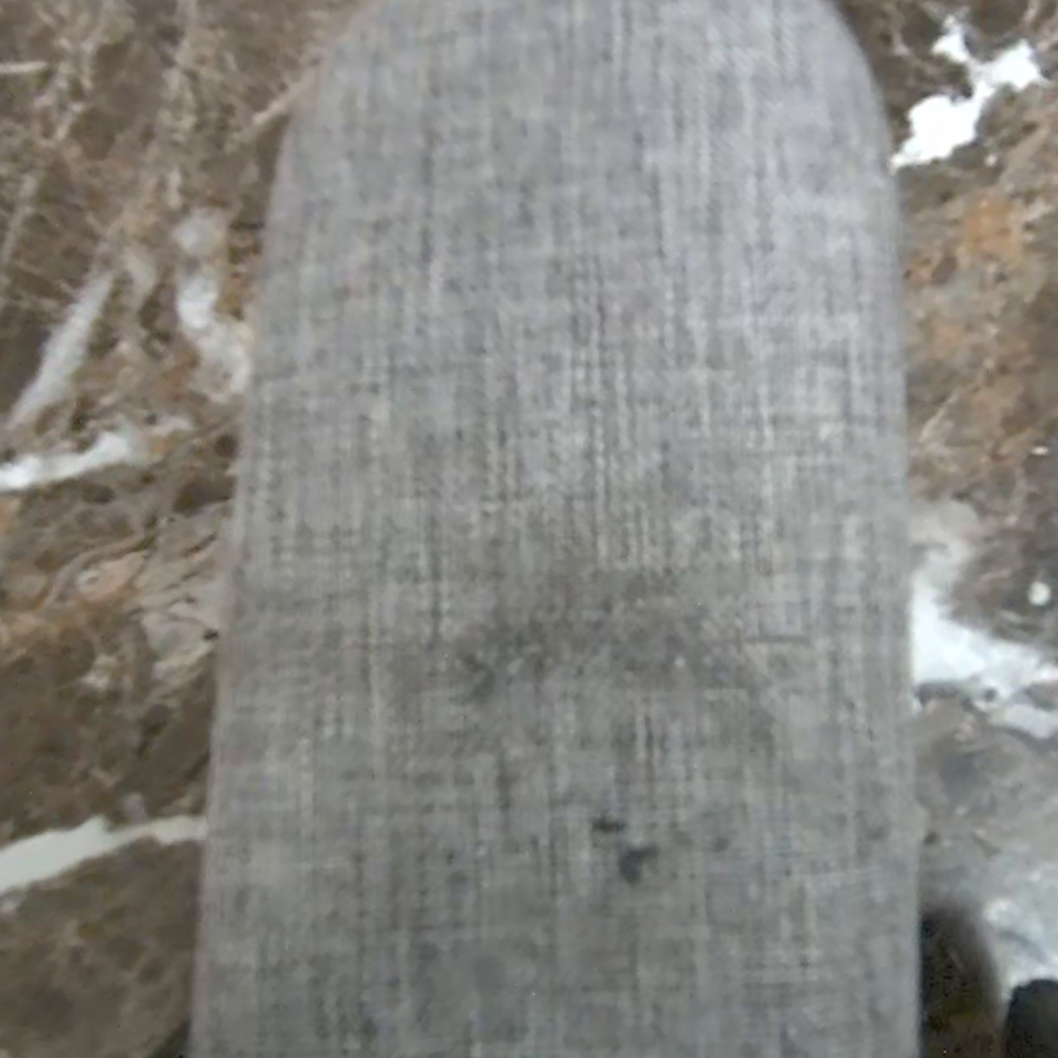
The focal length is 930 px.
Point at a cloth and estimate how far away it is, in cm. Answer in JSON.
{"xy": [557, 1050], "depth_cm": 6.4}
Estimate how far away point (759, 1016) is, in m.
0.066
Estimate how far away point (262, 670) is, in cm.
7.2
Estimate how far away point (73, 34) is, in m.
0.122
